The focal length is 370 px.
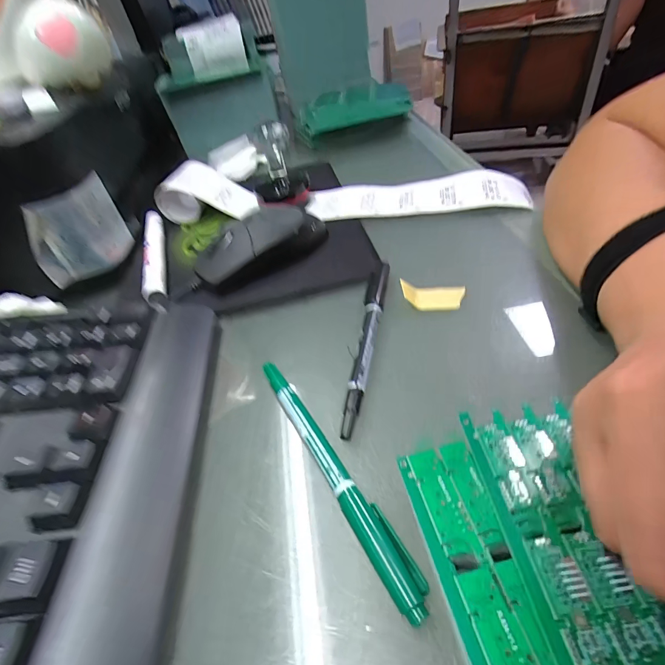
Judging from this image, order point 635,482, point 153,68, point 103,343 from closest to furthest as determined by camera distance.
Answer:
point 635,482, point 103,343, point 153,68

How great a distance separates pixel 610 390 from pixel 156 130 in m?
0.667

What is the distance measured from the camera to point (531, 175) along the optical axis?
78.83 inches

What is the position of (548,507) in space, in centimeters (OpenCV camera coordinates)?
(7.7, 6.2, 13.3)

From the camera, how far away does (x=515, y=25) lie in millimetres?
1342

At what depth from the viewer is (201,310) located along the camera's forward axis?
260mm

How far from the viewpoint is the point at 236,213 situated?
37.3cm

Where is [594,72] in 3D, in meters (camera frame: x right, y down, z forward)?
(1.267, -1.258, 1.814)

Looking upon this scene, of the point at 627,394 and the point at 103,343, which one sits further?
the point at 103,343

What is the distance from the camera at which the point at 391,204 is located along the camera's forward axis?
1.153ft

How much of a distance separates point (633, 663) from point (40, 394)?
253mm

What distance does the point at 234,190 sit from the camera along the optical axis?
0.396 m

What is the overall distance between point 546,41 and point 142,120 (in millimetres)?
1655

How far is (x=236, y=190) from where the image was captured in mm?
396

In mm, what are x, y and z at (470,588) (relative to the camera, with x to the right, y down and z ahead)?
(44, 82, 120)

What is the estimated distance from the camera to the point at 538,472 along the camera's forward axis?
0.141 metres

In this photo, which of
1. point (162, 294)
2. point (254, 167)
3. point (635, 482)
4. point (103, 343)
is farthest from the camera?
point (254, 167)

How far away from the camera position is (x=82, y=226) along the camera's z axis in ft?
0.946

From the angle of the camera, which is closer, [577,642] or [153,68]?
[577,642]

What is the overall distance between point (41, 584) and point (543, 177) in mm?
2360

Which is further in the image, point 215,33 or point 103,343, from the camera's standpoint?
point 215,33

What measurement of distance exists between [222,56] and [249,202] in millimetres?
293

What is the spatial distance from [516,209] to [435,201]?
68 mm
